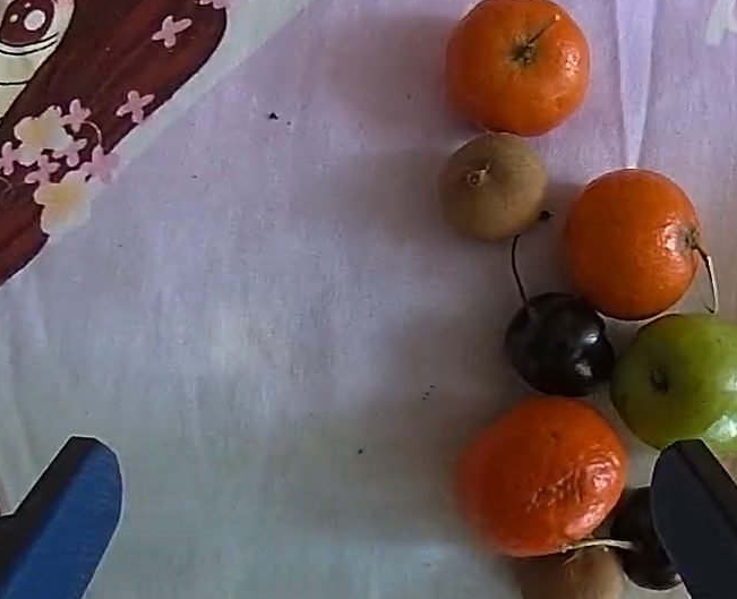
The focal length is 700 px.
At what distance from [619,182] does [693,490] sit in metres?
0.083

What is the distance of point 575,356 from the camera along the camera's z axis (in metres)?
0.159

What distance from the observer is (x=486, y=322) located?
17.6 cm

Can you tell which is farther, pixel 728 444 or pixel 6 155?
pixel 6 155

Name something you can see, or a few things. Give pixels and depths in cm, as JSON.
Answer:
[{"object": "green fruit", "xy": [700, 383], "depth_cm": 14.4}, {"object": "printed pink cloth", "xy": [157, 327], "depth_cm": 17.4}]

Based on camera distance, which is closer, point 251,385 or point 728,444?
point 728,444

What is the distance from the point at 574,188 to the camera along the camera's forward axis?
180 mm

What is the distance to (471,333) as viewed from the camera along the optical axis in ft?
0.578

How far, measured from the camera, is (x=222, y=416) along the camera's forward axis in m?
0.173

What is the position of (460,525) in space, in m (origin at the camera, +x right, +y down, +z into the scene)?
(0.023, 0.059, 0.171)

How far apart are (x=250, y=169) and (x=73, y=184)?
0.051m

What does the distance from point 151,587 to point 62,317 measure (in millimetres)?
76

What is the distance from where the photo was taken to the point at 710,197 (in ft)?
0.592

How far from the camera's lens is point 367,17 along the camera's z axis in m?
0.182

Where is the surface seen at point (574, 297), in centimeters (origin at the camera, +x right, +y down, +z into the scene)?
(5.1, 0.0, 16.7)

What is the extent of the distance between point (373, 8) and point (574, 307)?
9.9 centimetres

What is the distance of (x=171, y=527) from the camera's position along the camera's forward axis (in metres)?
0.169

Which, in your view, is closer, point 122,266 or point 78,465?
point 78,465
